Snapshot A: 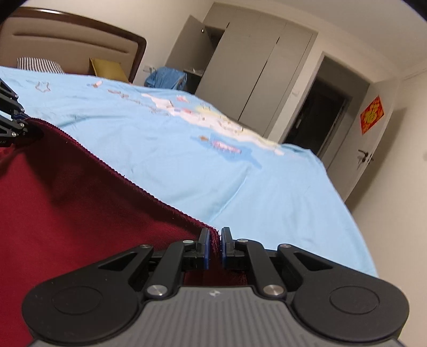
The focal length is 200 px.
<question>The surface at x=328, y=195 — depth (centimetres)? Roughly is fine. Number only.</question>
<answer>64</answer>
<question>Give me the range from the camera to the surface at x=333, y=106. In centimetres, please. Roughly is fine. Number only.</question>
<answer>342</answer>
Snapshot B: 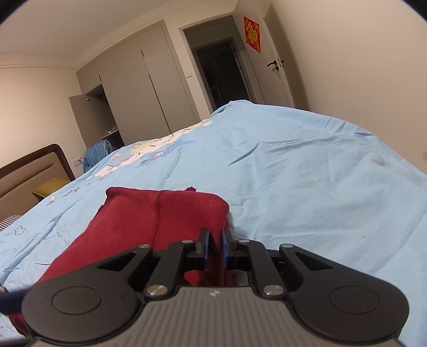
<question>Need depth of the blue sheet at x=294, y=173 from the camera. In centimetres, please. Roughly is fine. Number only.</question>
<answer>25</answer>
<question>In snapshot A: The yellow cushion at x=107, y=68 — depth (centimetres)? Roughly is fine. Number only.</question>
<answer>139</answer>
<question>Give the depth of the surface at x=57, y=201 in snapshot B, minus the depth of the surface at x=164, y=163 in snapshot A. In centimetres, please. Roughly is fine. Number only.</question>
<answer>47</answer>
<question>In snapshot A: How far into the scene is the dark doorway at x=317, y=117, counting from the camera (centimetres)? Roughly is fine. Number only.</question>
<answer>364</answer>
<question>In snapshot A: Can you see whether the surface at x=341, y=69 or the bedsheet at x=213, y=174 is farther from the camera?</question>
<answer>surface at x=341, y=69</answer>
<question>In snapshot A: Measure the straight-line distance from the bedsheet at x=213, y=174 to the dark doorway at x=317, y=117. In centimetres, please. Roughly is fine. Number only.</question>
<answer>409</answer>
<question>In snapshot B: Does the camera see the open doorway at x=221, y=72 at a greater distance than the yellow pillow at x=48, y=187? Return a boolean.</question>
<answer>True</answer>
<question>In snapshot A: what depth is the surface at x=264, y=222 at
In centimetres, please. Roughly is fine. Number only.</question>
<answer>36</answer>
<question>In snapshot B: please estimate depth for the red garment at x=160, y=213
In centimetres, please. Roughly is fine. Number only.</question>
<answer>18</answer>
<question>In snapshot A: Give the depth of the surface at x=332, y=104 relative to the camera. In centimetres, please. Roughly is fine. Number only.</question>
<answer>341</answer>
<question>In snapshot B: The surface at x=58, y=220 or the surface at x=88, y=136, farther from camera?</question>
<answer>surface at x=88, y=136</answer>
